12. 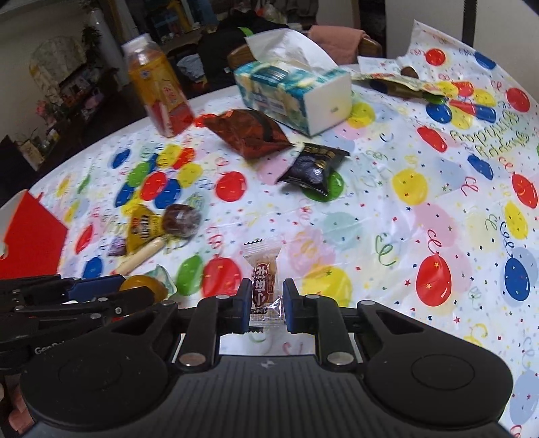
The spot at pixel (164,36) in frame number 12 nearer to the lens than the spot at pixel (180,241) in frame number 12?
No
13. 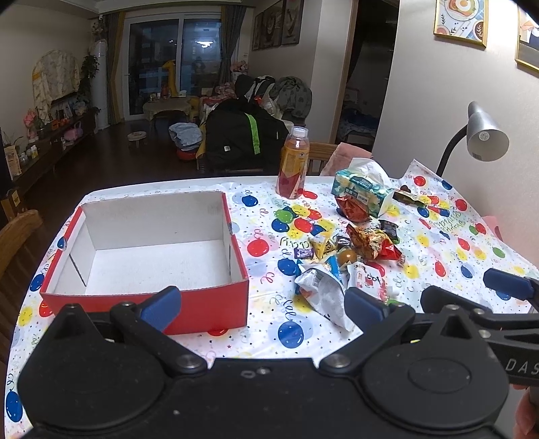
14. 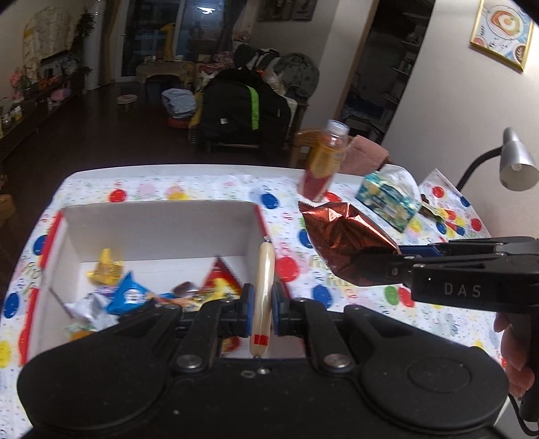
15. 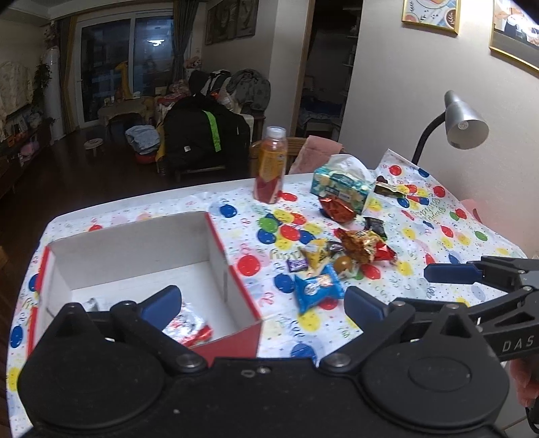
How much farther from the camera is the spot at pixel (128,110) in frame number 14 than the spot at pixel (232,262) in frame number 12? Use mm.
2215
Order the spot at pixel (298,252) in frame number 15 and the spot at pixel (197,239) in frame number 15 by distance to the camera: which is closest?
spot at pixel (197,239) in frame number 15
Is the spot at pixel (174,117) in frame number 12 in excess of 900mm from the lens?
No
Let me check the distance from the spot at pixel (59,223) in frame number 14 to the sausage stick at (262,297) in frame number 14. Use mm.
282
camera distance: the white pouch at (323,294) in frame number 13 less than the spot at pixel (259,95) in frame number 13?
Yes
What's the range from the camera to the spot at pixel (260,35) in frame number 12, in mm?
282
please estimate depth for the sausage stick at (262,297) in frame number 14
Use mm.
134
